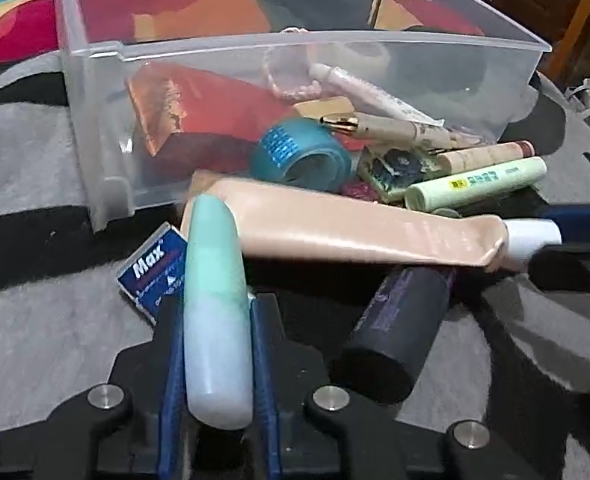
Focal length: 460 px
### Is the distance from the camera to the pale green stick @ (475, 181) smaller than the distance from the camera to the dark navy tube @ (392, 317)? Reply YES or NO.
NO

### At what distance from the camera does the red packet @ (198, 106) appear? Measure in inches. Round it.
6in

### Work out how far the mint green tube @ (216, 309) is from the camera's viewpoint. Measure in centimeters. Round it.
11cm

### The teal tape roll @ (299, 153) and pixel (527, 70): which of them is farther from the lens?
pixel (527, 70)

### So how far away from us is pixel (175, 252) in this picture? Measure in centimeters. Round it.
15cm

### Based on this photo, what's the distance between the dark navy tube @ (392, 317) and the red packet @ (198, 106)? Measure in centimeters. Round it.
9cm

